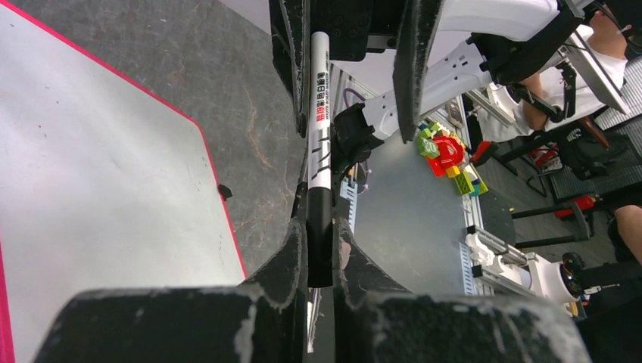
Q1. What's the distance from my viewpoint to the surface at (560, 169)? No need to be exact. Tell me briefly.
A1. It's 155 in away.

Q2. Is the distance from the camera to the surface at (301, 224) greater than the distance to the surface at (188, 118)?
A2. no

Q3. Depth ordering question: the surface at (419, 146) in front of the surface at (158, 218) relative to the camera?
A3. no

Q4. How much distance lies between the surface at (412, 18) and the surface at (158, 218), point to point? No need to be exact. Tell me briefly.
A4. It comes to 11 in.

Q5. The surface at (195, 50) is it farther from camera than the surface at (412, 18)?
A5. yes

Q6. Roughly how far is the surface at (195, 50) from the surface at (188, 118) in the actual scene? No need to be exact. Tell me briefly.
A6. About 8 in apart.

